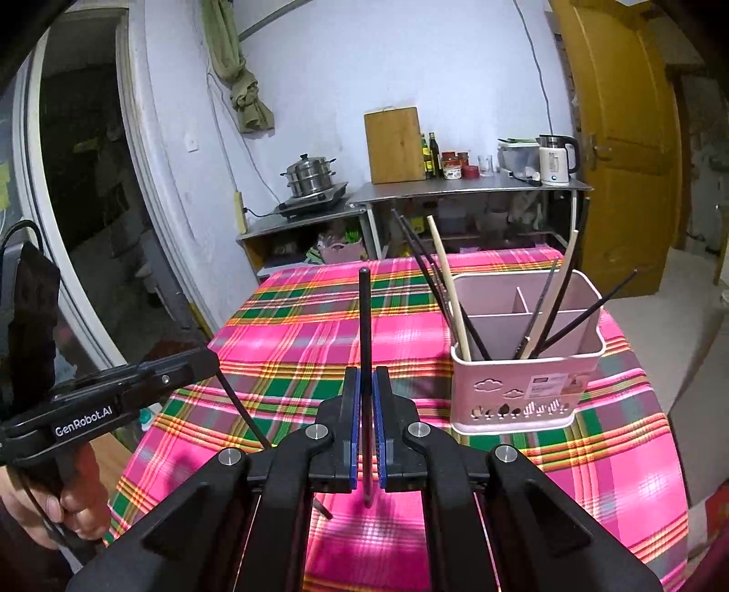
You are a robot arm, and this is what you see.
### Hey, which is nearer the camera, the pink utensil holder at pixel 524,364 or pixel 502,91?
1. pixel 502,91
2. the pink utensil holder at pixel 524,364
2.

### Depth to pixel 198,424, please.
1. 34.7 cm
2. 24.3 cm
1.

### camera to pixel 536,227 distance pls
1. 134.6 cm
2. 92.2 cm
1.

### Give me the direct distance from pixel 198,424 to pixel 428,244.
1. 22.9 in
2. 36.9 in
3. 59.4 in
3.

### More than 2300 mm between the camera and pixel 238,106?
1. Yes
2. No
2.

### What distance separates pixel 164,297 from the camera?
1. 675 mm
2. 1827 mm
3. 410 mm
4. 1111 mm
2.

